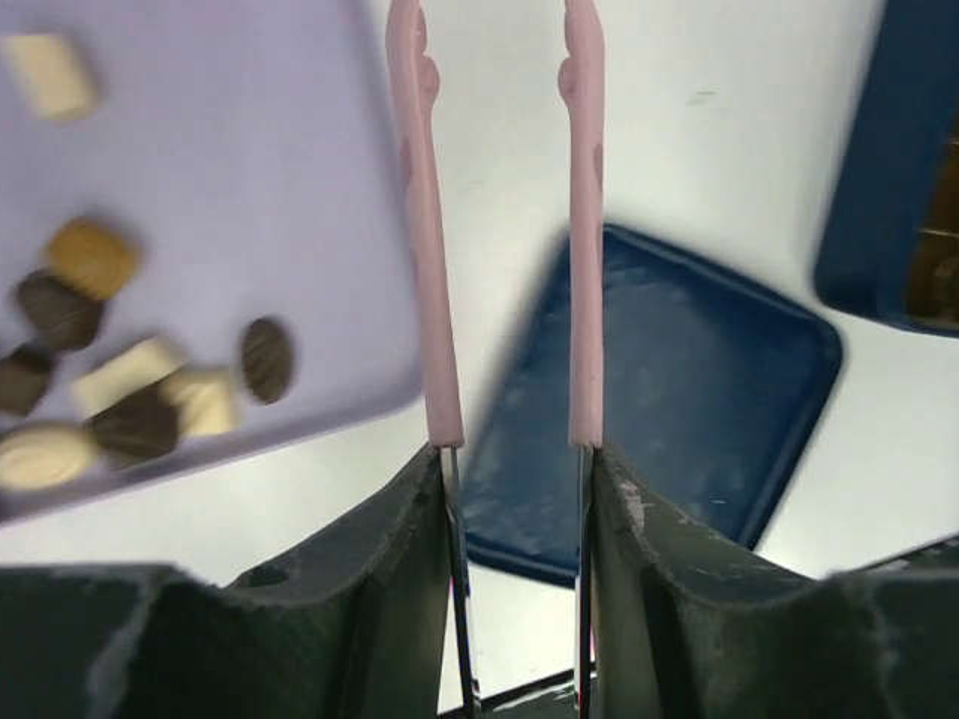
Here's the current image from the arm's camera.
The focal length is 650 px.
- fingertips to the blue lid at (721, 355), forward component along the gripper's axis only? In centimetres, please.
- 14.4 centimetres or so.
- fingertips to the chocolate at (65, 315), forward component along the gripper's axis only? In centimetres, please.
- 8.7 centimetres or so.
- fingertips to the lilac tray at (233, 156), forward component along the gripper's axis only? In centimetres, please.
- 14.7 centimetres or so.
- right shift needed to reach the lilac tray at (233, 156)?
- no
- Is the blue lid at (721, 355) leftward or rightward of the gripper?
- Should be right.
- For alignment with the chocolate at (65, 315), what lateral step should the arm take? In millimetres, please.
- Just about 170 millimetres to the left.
